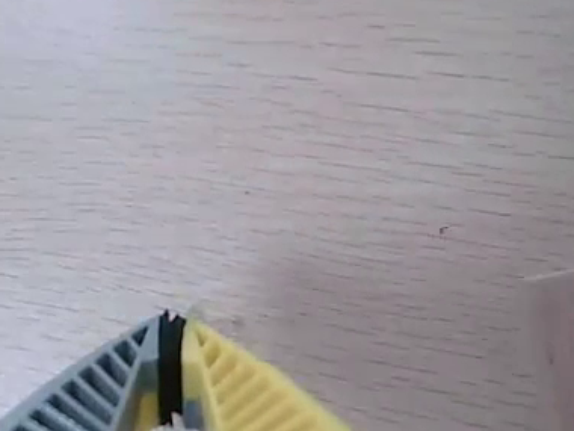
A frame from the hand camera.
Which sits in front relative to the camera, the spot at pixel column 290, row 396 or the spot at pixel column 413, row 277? The spot at pixel column 290, row 396
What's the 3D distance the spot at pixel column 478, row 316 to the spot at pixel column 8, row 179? 4.4 inches
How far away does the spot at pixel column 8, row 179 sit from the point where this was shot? 6.2 inches
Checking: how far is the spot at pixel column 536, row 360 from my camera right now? 6.1 inches
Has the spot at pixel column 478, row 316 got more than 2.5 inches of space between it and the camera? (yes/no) Yes
